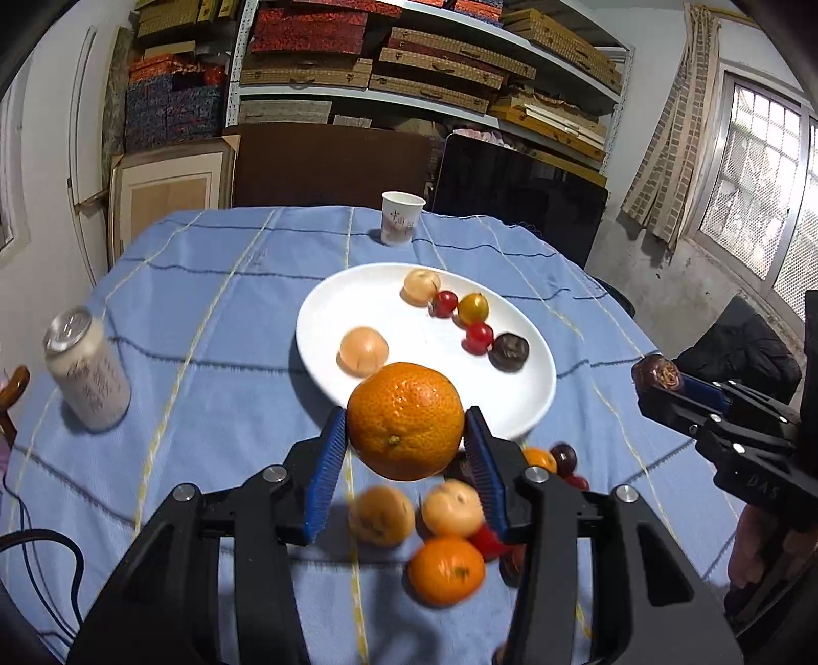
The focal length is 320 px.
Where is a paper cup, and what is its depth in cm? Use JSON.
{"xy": [402, 217], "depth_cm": 47.8}
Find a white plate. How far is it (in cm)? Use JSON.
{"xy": [358, 307], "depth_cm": 34.1}
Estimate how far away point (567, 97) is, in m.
1.220
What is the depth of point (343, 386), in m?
0.250
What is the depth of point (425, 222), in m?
0.634
